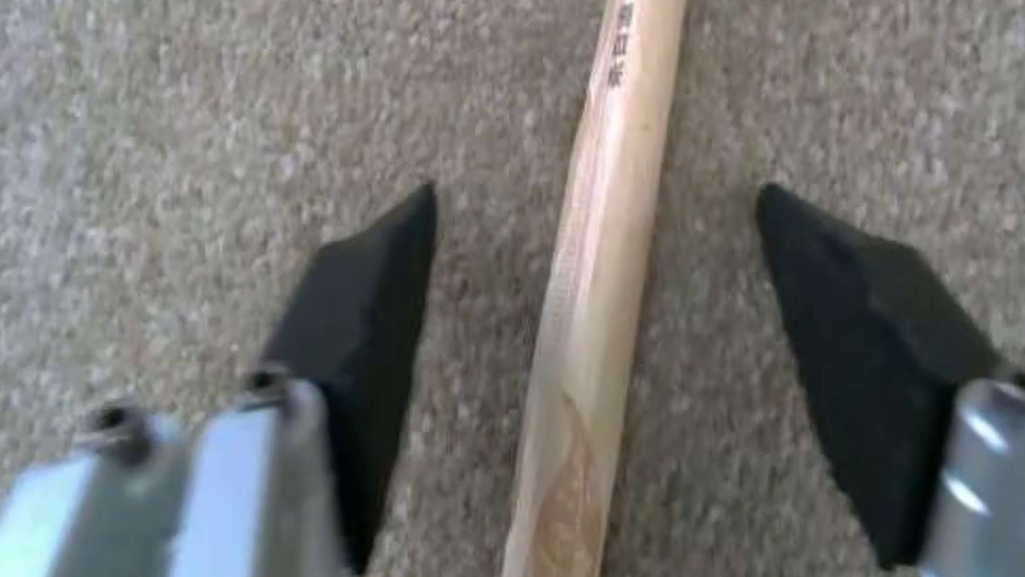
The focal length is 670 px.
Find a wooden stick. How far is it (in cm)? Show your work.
Position in the image: (592, 306)
Opposite edges: (565, 201), (652, 215)
Apparent span = sqrt((652 - 565)^2 + (215 - 201)^2) = 88 px
True span ≈ 1.5 cm
Distance = focal length * true span / apparent span = 670 * 1.5 / 88 = 11.4 cm
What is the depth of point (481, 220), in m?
0.124
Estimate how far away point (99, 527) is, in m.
0.064
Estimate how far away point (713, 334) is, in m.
0.114
